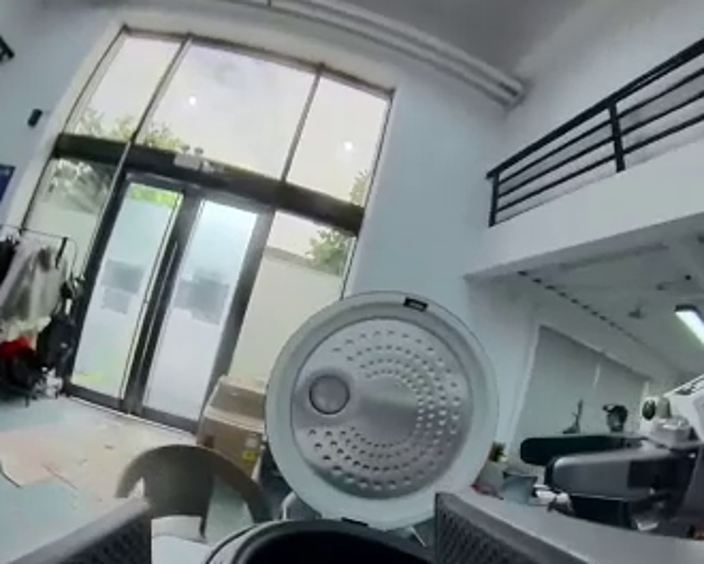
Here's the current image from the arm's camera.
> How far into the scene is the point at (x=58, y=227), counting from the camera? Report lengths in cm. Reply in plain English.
The point at (x=58, y=227) appears at a camera distance of 314.9 cm.
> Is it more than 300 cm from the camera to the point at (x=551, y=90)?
Yep.
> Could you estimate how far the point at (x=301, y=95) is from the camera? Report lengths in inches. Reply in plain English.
The point at (x=301, y=95) has a depth from the camera of 171.4 in.
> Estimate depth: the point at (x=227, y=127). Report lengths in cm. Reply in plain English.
From where the picture was taken, the point at (x=227, y=127) is about 396.3 cm away.
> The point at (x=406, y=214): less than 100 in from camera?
Nope.
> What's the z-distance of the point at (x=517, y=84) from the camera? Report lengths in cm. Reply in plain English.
The point at (x=517, y=84) appears at a camera distance of 440.6 cm.
